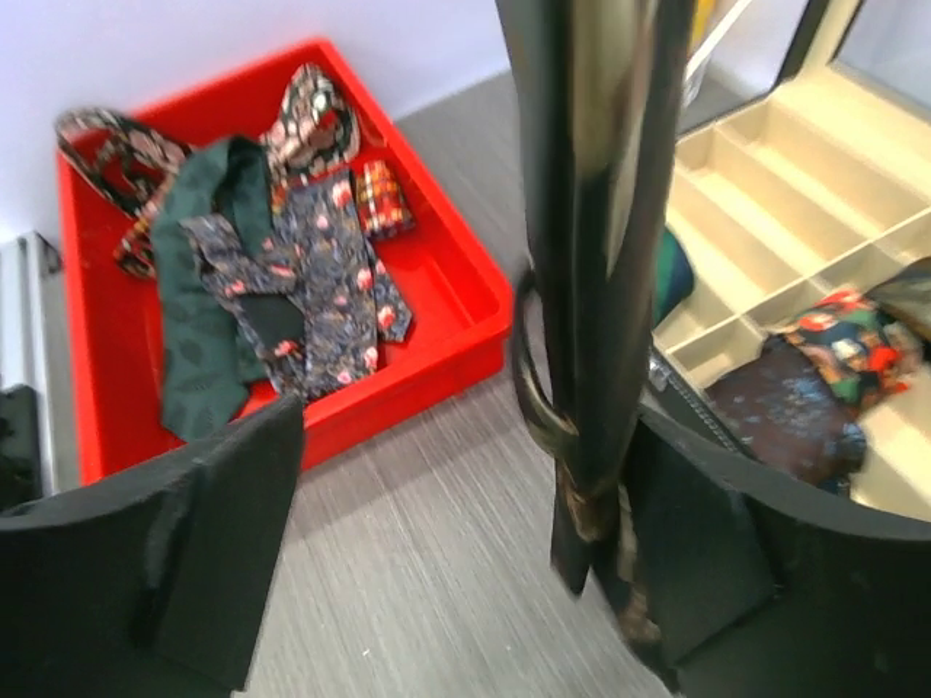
**Question:** In the photo, does the fabric located at (317, 265) appear to the left of the hand?
**Answer:** yes

**Question:** How far to go forward till I'm level with the red tray located at (457, 291)? No need to be exact.
**Answer:** The red tray located at (457, 291): 25 centimetres.

